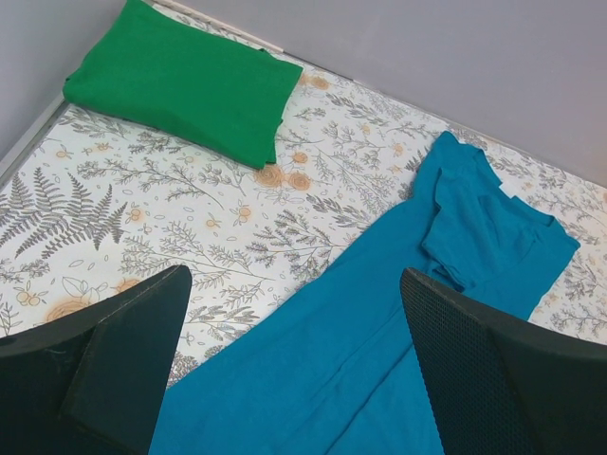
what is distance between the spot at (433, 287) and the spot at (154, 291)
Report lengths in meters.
About 0.087 meters.
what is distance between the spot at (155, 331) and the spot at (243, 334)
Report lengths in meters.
About 0.258 meters.
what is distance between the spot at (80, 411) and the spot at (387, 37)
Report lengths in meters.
About 0.624 meters.
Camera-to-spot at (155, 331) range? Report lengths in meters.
About 0.115 meters.
